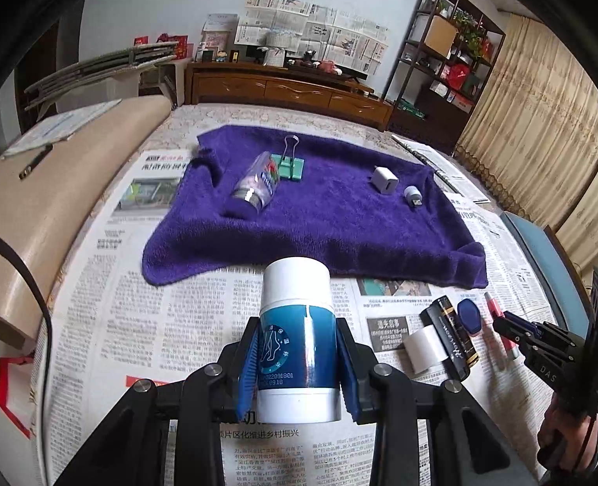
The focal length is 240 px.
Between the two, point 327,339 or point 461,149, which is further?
point 461,149

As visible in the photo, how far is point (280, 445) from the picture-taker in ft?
0.35

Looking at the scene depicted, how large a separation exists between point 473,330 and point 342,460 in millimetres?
159

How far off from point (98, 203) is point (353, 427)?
32.6cm

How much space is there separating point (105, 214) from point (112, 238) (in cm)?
4.4

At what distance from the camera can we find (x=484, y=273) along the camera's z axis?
0.25 metres

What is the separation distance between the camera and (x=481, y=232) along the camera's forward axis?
34.0 cm

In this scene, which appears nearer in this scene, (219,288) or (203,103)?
(219,288)

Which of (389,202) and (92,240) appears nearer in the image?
(92,240)

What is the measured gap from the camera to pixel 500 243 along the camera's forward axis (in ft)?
1.16

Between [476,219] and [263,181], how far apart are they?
0.39 meters

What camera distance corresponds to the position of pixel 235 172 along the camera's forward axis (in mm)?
271

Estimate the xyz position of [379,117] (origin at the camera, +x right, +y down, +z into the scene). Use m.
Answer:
(0.745, -1.179, 1.935)

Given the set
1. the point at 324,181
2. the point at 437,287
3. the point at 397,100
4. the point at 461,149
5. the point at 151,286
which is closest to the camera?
the point at 151,286

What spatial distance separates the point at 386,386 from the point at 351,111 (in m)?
2.24

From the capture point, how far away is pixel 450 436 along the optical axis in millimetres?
39

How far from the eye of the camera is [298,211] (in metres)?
0.25

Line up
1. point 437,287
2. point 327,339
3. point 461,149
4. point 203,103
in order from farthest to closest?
point 461,149, point 203,103, point 437,287, point 327,339

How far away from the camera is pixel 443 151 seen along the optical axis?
2323 millimetres

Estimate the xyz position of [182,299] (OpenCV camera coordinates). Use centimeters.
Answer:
(-8.6, 4.0, 15.9)

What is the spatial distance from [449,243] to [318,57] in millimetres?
2062

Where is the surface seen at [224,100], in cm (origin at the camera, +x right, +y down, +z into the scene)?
(-60.6, -119.6, 168.5)

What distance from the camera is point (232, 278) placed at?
0.18 meters
